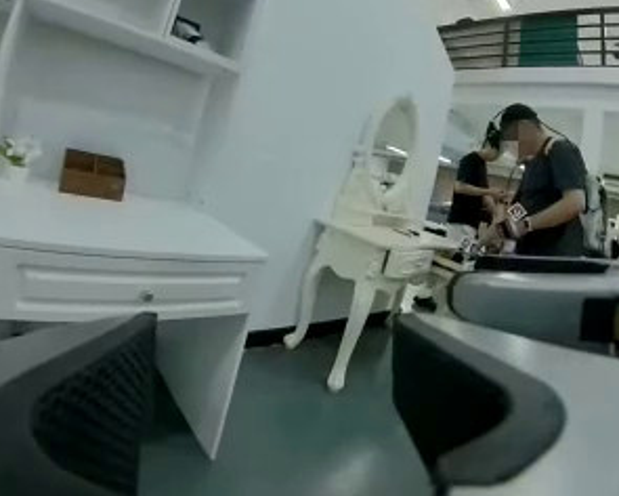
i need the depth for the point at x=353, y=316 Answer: Its depth is about 151.2 centimetres.
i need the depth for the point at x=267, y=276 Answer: Its depth is about 161.4 centimetres.
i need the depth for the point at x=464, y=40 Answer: Its depth is about 386.4 centimetres.
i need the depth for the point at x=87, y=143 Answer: Its depth is about 87.3 centimetres.
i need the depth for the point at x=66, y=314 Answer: Its depth is about 50.6 centimetres.
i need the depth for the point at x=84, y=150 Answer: Its depth is about 87.4 centimetres.
